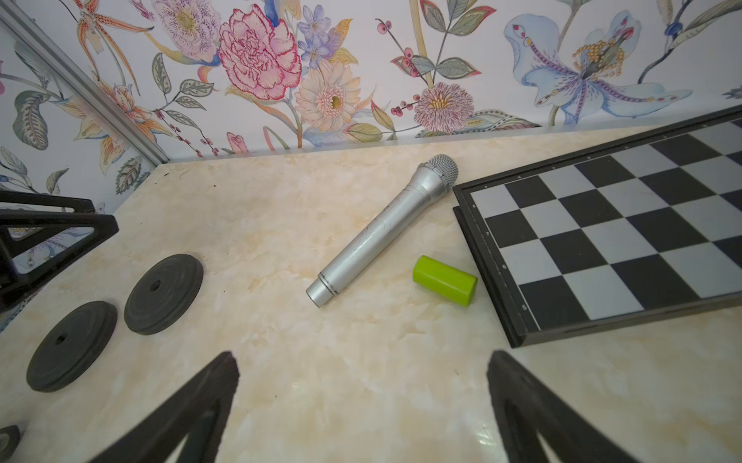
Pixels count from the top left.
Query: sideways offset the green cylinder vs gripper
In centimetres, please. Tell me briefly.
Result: 8.0 cm right to line up with the green cylinder.
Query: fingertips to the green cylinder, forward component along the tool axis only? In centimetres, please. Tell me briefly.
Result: Approximately 14.3 cm.
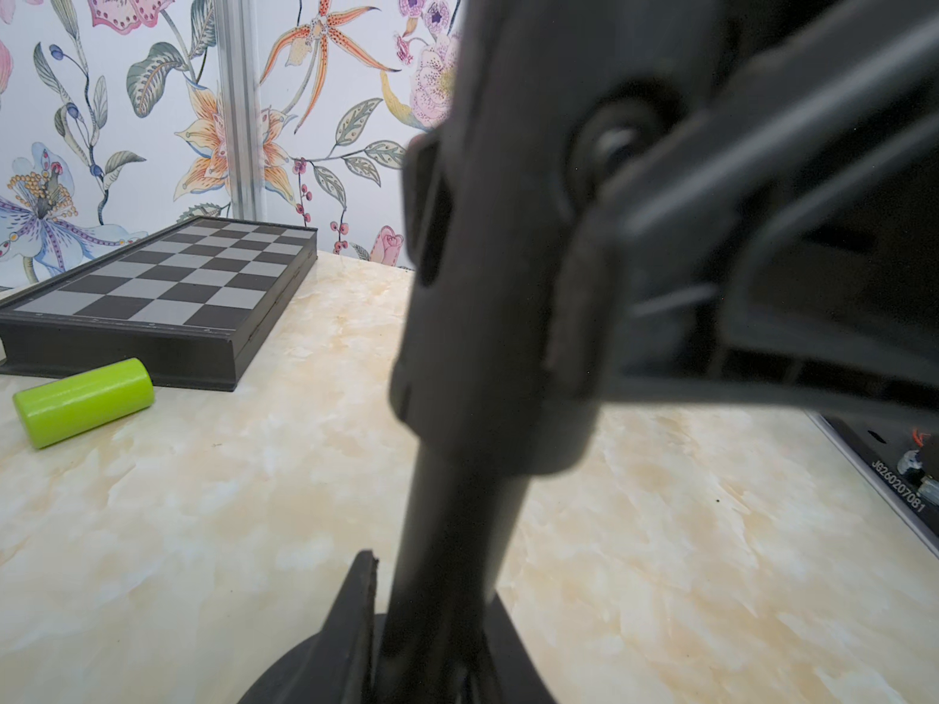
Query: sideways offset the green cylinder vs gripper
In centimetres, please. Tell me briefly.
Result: 18.3 cm left to line up with the green cylinder.
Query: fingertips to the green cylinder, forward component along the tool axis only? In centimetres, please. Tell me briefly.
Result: Approximately 12.1 cm.
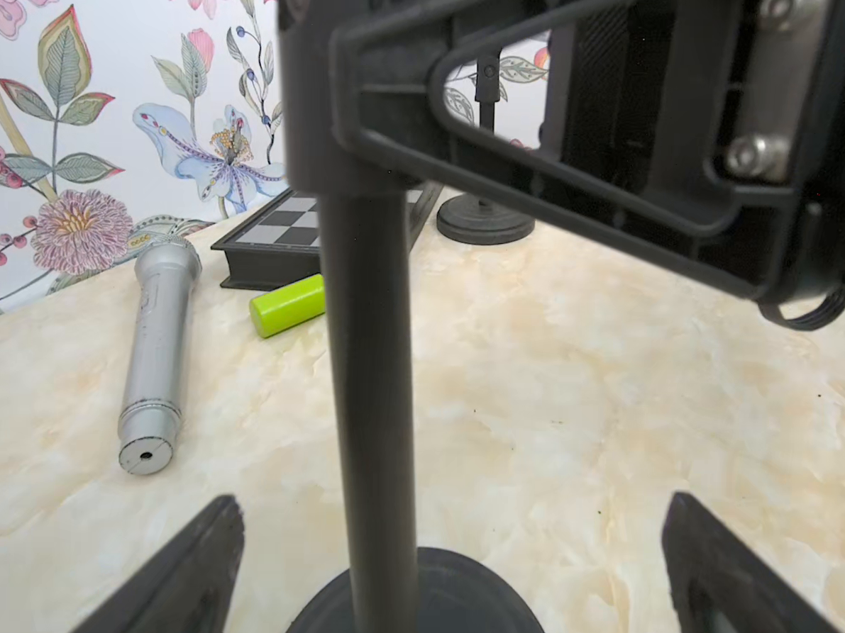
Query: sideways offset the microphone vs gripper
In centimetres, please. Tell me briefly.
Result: 19.8 cm left to line up with the microphone.
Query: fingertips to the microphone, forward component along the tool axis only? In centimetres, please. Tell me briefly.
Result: Approximately 19.2 cm.
